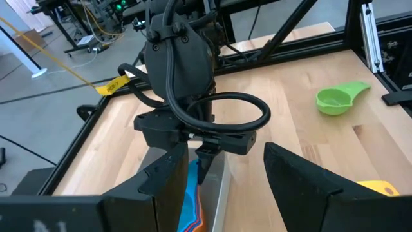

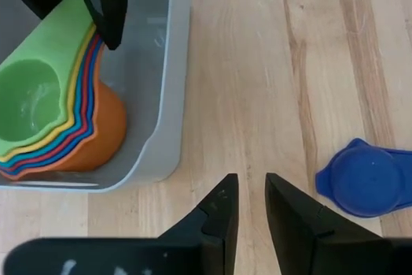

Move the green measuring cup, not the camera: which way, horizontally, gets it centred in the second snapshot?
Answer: right
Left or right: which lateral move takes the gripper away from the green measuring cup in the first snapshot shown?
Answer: left
